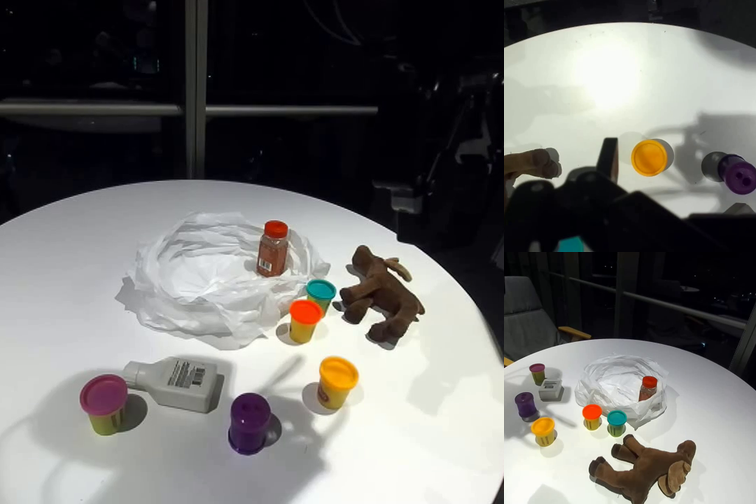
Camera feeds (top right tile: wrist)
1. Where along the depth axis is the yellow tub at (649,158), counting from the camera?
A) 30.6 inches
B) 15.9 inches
B
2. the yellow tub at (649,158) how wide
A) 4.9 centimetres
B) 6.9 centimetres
A
